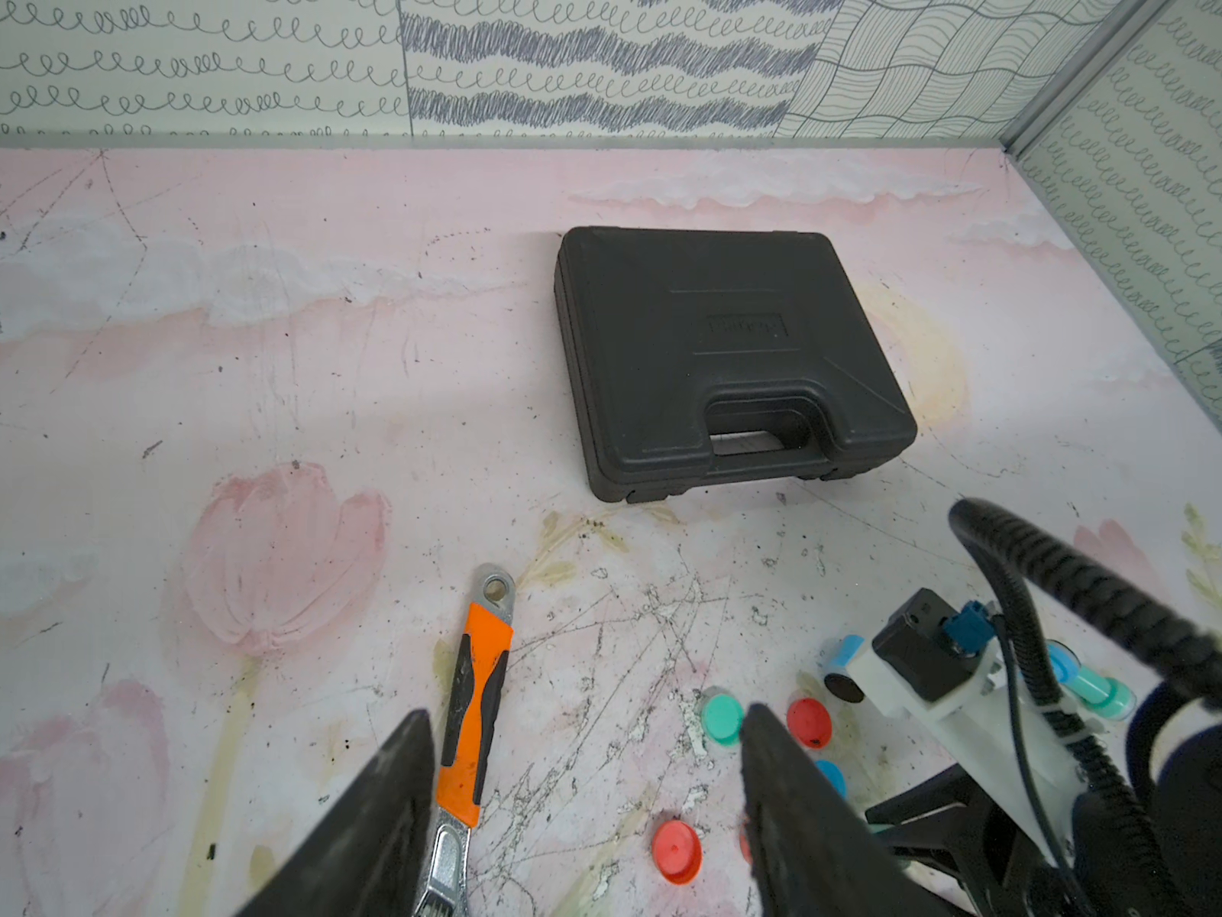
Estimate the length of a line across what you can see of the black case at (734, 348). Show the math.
Actual span ~ 18.4 cm
Opposite edges: (720, 231), (750, 479)
Apparent span = sqrt((750 - 720)**2 + (479 - 231)**2) = 250 px
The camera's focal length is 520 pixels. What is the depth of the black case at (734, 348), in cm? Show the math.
Distance from the camera = focal length * actual span / apparent span = 520 * 18.4 / 250 = 38.3 cm
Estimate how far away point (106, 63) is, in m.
0.386
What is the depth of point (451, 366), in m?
0.380
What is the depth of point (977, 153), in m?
0.664
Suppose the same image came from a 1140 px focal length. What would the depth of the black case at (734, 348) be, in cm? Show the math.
Distance from the camera = focal length * actual span / apparent span = 1140 * 18.4 / 250 = 83.9 cm
